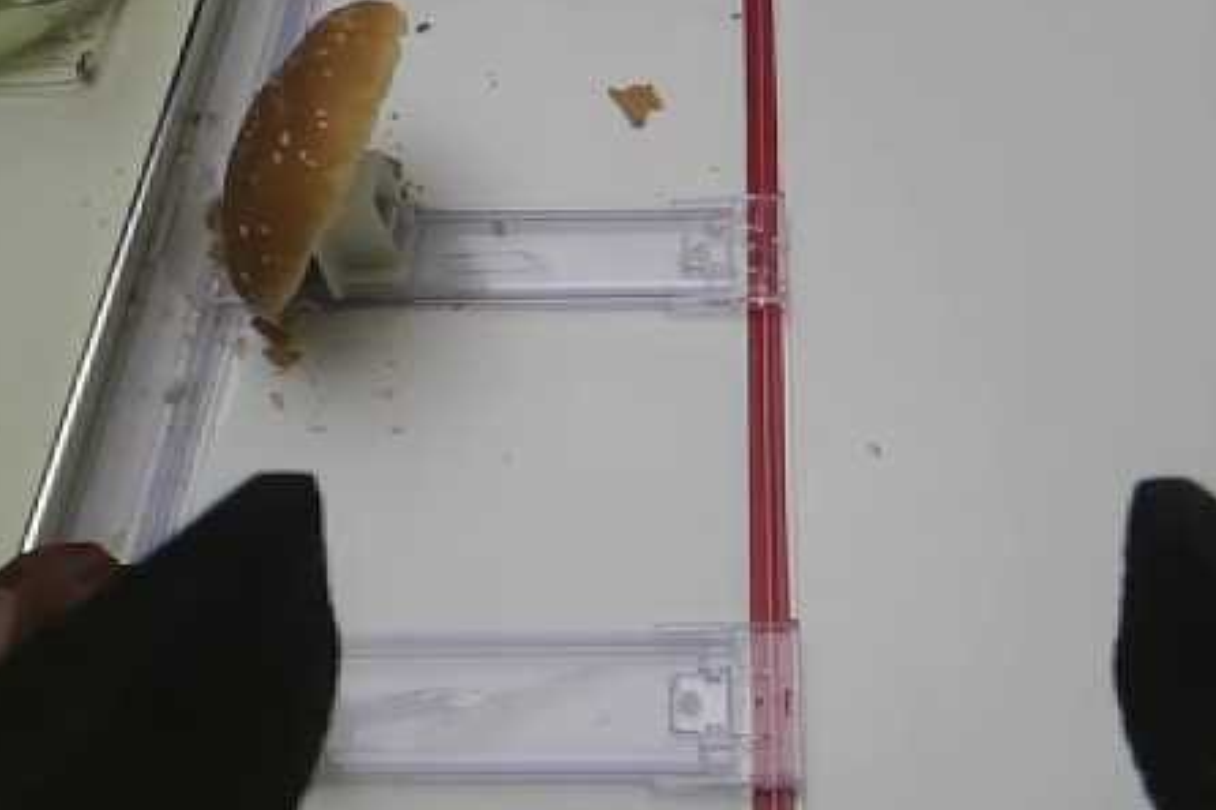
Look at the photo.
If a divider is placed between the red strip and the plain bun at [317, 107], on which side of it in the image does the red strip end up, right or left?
right
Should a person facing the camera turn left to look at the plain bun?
no
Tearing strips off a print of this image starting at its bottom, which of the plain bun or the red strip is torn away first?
the red strip
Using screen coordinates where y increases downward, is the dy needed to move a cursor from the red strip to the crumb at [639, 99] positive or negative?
negative
